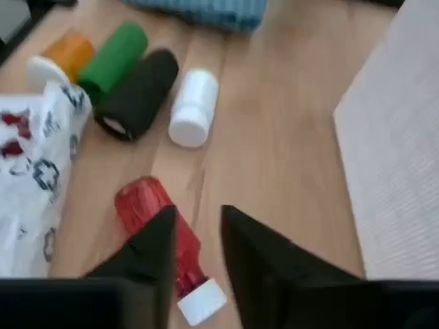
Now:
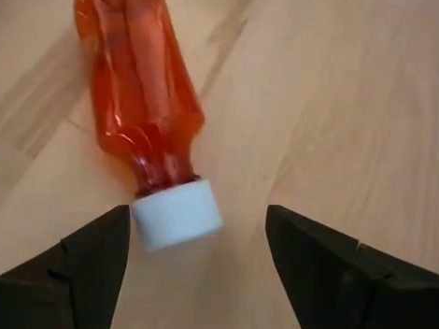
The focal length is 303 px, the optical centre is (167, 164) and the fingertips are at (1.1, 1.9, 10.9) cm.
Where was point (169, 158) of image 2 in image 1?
[192, 273]
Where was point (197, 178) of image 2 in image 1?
[207, 278]
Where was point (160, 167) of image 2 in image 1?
[186, 279]
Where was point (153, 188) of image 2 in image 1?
[186, 290]
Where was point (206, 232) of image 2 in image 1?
[217, 309]
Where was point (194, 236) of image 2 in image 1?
[212, 314]
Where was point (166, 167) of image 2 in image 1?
[189, 278]
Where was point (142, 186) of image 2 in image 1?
[180, 291]
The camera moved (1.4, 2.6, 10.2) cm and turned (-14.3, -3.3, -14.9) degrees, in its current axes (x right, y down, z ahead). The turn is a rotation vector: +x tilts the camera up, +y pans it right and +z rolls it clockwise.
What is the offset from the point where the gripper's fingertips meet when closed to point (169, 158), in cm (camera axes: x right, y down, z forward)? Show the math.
Same point in image 1: (192, 273)
Lens distortion: small
Corrected for the turn = (192, 273) rotated by (14.3, 3.3, 14.9) degrees = (190, 199)
Shift in y = 199 − 158 = 41 px
Pixels from centre = 199 − 164 = 35 px
Depth = (focal length × move down − pixels from centre × move ahead) ÷ shift = (303 × 2.6 − 35 × 10.2) ÷ 41 = (787.8 − 357) ÷ 41 = 430.8 ÷ 41 = 10.5 cm
Right of the camera = (x − centre x) × depth ÷ focal length = (169 − 167) × 10.5 ÷ 303 = 0.1 cm
Down from the camera = (y − centre y) × depth ÷ focal length = (158 − 164) × 10.5 ÷ 303 = -0.2 cm
Offset = (right, down, depth) − fingertips = (0.1, -0.2, 10.5) − (1.1, 1.9, 10.9) = (-1.0, -2.1, -0.4) cm
Between the fingers? no
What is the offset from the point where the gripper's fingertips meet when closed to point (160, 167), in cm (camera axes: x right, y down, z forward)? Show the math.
Same point in image 1: (186, 279)
Lens distortion: small
Corrected for the turn = (186, 279) rotated by (14.3, 3.3, 14.9) degrees = (183, 203)
Shift in y = 203 − 167 = 36 px
Pixels from centre = 203 − 164 = 39 px
Depth = (focal length × move down − pixels from centre × move ahead) ÷ shift = (303 × 2.6 − 39 × 10.2) ÷ 36 = (787.8 − 397.8) ÷ 36 = 390 ÷ 36 = 10.8 cm
Right of the camera = (x − centre x) × depth ÷ focal length = (160 − 167) × 10.8 ÷ 303 = -0.2 cm
Down from the camera = (y − centre y) × depth ÷ focal length = (167 − 164) × 10.8 ÷ 303 = 0.1 cm
Offset = (right, down, depth) − fingertips = (-0.2, 0.1, 10.8) − (1.1, 1.9, 10.9) = (-1.3, -1.8, -0.1) cm
Between the fingers? maybe
